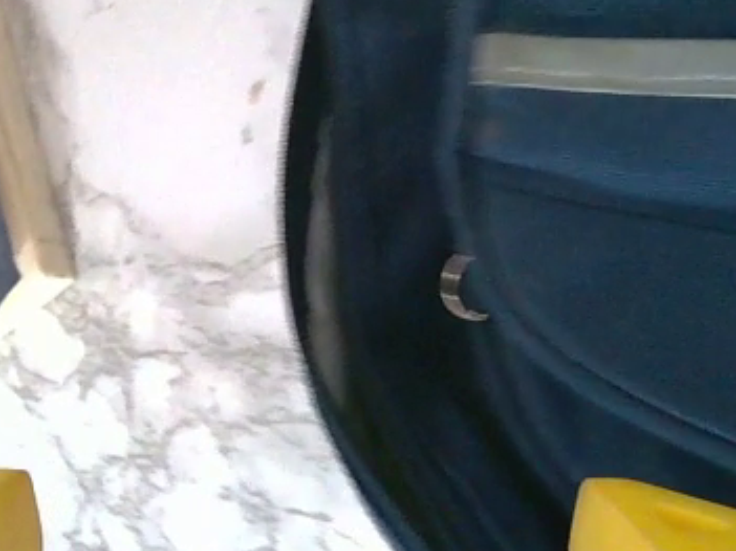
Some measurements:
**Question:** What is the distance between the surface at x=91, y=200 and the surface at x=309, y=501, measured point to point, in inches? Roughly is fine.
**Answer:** roughly 5 inches

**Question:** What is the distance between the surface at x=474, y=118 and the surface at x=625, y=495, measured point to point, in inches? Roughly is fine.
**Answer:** roughly 3 inches

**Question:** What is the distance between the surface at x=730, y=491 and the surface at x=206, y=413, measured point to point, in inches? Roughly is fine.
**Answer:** roughly 7 inches

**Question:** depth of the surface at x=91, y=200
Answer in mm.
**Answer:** Roughly 293 millimetres.

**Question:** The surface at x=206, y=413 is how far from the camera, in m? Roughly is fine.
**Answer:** That's 0.26 metres.

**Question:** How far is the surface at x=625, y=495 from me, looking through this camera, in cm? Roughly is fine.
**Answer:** It's about 9 centimetres away.

